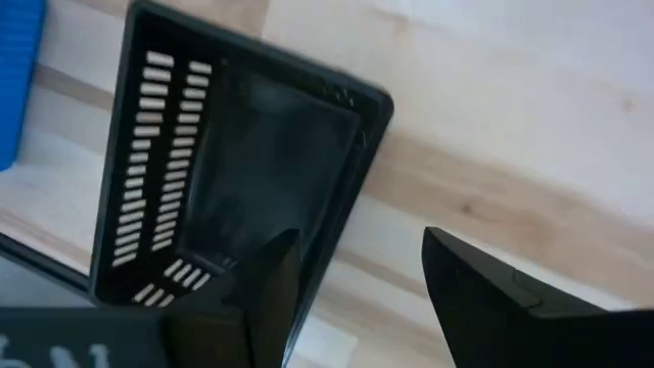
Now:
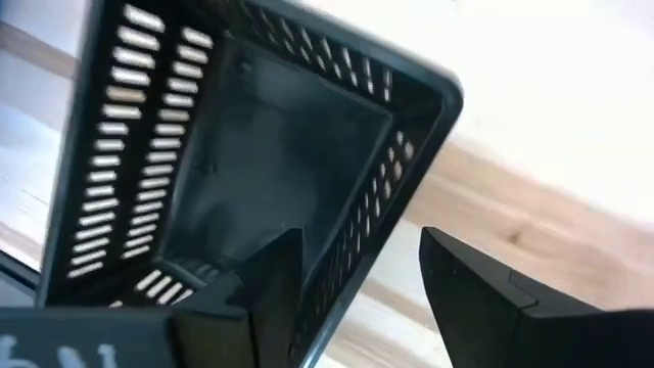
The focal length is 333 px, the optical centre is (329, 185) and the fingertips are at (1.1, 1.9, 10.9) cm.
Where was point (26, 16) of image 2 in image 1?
[57, 58]
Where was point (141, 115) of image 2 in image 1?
[161, 132]
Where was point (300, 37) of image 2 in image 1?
[274, 64]
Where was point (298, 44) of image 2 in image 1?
[275, 68]
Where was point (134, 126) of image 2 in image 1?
[156, 141]
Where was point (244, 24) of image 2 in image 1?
[237, 53]
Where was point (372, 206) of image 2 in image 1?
[344, 193]
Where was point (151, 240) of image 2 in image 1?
[173, 235]
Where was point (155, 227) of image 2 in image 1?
[176, 223]
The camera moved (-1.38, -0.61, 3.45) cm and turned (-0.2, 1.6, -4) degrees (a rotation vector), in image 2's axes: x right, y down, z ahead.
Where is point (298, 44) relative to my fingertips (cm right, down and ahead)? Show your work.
In image 1: (275, 68)
Lens distortion: small
Without the rotation = (275, 68) rotated by (0.2, -1.6, 4) degrees = (274, 62)
Shift in x = 274 - 298 = -24 px
Pixels from centre = 274 - 329 = -55 px
Depth = (focal length · move right - pixels from centre · move ahead) / shift = (333 · (-1.38) - (-55) · 3.45) / (-24) = (-459.54 - (-189.75)) / (-24) = -269.79 / (-24) = 11.2 cm
Right of the camera = (x - centre x) · depth / focal length = (298 - 329) · 11.2 / 333 = -1.0 cm
Down from the camera = (y - centre y) · depth / focal length = (44 - 185) · 11.2 / 333 = -4.7 cm
Offset = (right, down, depth) - fingertips = (-1.0, -4.7, 11.2) - (1.1, 1.9, 10.9) = (-2.1, -6.6, 0.3) cm
Between the fingers? no
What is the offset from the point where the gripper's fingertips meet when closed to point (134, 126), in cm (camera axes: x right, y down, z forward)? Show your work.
In image 1: (156, 141)
Lens distortion: small, but the parallax is too slight for a reliable depth
Estimated depth ≈ 14.1 cm
Right of the camera = (x - centre x) · depth / focal length = (134 - 329) · 14.1 / 333 = -8.3 cm
Down from the camera = (y - centre y) · depth / focal length = (126 - 185) · 14.1 / 333 = -2.5 cm
Offset = (right, down, depth) - fingertips = (-8.3, -2.5, 14.1) - (1.1, 1.9, 10.9) = (-9.4, -4.4, 3.2) cm
Between the fingers? no
